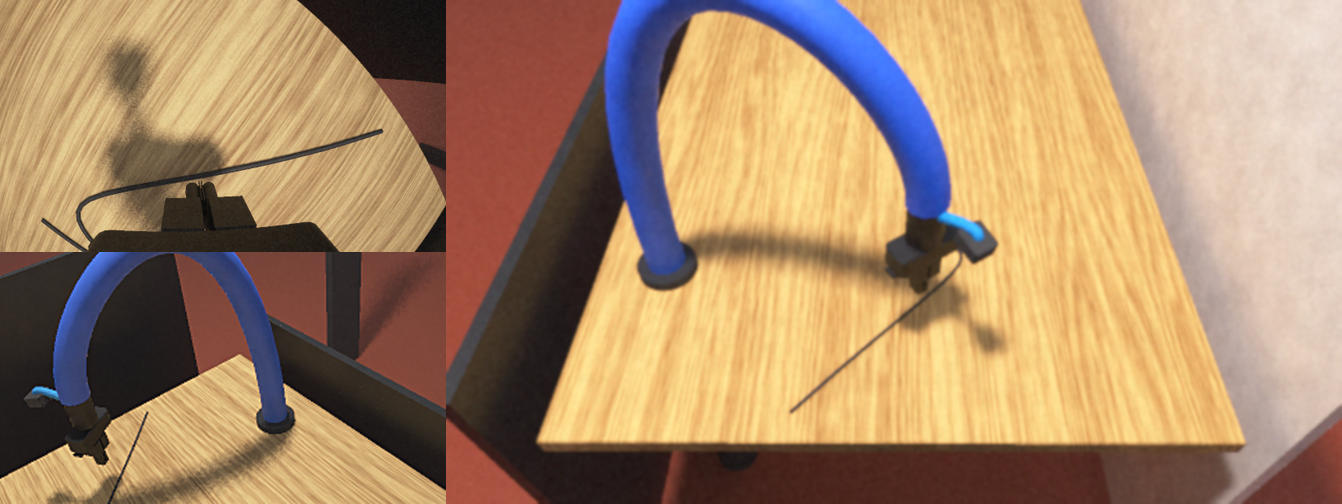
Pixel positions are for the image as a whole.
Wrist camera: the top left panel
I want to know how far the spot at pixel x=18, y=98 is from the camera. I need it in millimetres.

191

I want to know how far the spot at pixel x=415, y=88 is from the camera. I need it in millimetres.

1092

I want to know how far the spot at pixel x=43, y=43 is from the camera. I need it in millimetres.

186

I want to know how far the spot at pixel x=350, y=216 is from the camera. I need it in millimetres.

284

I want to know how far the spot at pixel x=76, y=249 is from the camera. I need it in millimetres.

232

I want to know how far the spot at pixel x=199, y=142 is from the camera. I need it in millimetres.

232

